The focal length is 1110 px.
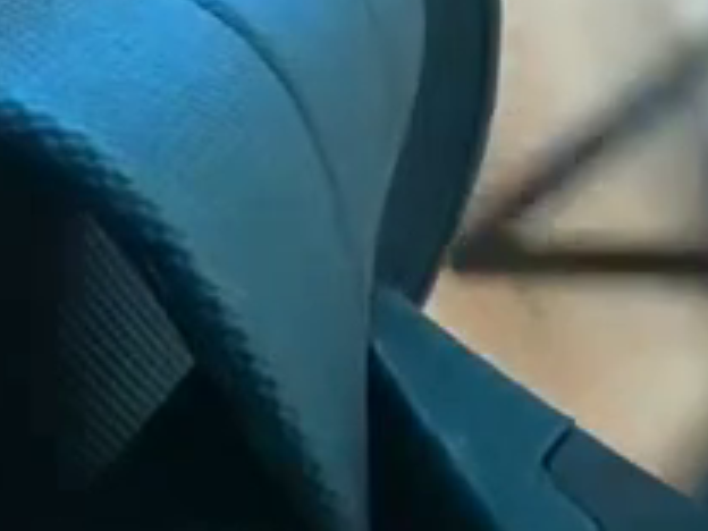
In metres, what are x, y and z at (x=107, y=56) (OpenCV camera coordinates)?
(-0.015, -0.013, 0.065)

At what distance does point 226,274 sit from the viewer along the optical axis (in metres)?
0.06

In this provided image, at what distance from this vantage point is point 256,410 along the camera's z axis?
6.5 centimetres

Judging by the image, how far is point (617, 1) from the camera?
355 millimetres

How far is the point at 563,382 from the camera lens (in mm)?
366

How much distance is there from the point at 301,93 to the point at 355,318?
17 mm

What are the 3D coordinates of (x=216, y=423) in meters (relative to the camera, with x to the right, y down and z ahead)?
(-0.009, 0.010, 0.074)

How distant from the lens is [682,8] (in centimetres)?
37.0

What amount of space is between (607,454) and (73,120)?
4.1cm

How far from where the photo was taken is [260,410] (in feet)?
0.21

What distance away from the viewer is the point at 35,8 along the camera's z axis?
0.221 ft

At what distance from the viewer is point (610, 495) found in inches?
2.76

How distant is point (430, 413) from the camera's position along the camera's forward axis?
0.08 meters

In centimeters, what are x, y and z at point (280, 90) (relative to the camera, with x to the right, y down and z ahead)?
(-0.5, -1.3, 8.0)
